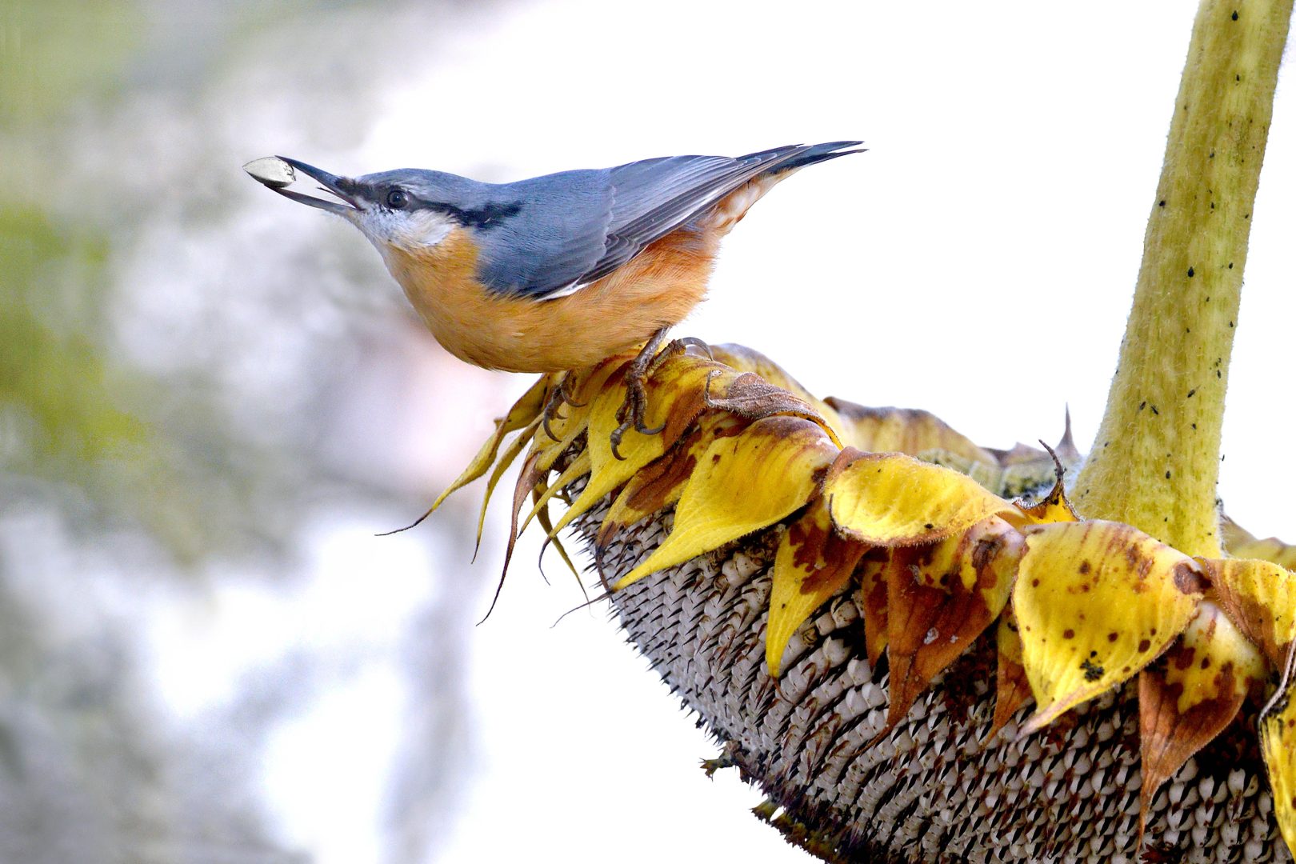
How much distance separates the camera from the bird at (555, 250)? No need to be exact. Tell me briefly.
Roughly 0.47 meters.
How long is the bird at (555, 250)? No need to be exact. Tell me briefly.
close to 0.15 meters
